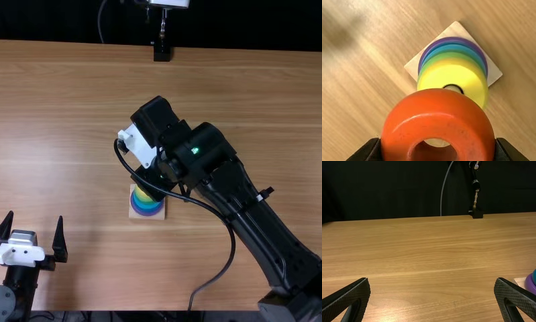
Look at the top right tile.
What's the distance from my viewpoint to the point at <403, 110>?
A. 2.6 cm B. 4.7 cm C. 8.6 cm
C.
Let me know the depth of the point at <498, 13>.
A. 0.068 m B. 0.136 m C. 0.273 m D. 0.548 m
C.
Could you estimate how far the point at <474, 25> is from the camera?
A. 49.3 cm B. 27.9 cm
B.
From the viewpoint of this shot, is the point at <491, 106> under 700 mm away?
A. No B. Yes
B.
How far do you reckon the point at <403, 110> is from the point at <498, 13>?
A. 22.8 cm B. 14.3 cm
A.
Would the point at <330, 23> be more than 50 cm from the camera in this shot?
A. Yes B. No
B.
